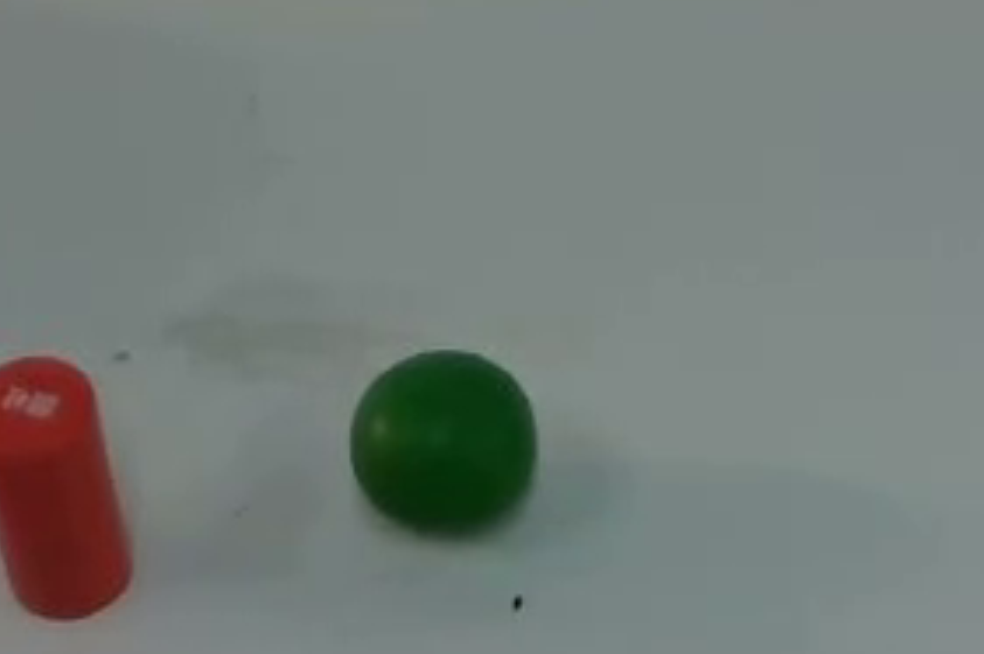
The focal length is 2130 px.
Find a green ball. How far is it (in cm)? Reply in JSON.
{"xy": [439, 428], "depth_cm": 48.1}
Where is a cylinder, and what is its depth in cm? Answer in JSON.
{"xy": [29, 414], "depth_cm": 45.0}
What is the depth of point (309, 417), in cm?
53.0
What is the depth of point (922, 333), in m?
0.548
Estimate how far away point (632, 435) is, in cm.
52.6
